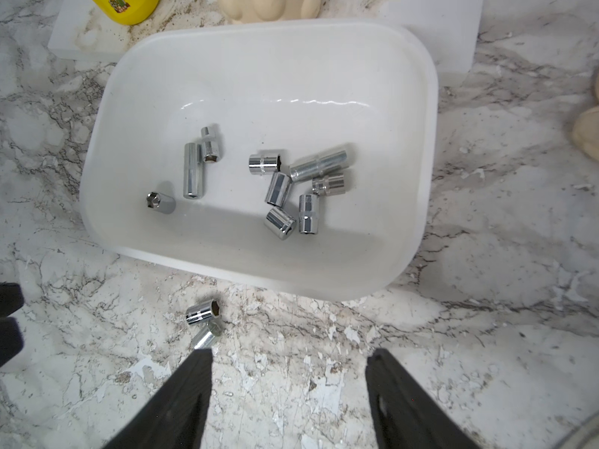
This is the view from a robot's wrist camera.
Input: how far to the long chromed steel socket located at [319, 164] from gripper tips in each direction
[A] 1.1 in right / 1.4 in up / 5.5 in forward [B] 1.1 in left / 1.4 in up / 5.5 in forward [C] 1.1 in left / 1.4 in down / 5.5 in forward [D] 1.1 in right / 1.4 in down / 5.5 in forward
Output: A
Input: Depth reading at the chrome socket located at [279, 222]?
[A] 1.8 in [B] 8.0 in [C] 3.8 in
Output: B
